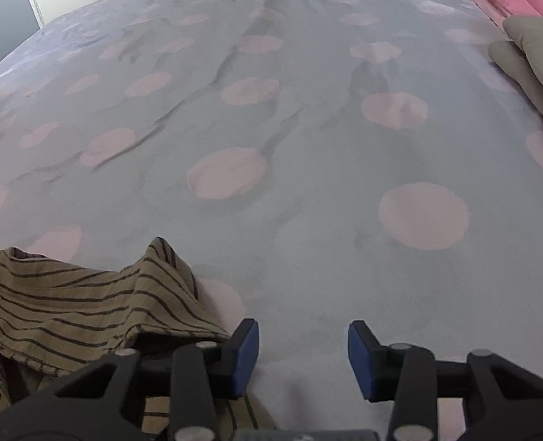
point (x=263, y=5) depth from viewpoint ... 669 mm
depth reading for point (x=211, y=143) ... 368 mm
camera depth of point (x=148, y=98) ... 464 mm
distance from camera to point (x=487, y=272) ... 226 mm
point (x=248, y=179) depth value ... 324 mm
